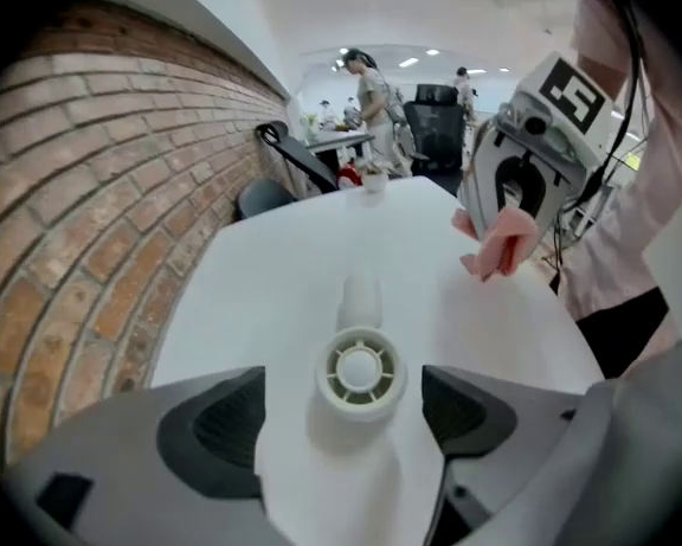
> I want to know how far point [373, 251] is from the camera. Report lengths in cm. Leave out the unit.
26
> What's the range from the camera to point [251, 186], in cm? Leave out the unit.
60
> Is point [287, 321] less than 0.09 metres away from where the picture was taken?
Nope
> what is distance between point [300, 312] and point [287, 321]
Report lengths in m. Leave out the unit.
0.02
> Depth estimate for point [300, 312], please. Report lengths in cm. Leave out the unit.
21
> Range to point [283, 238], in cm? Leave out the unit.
33
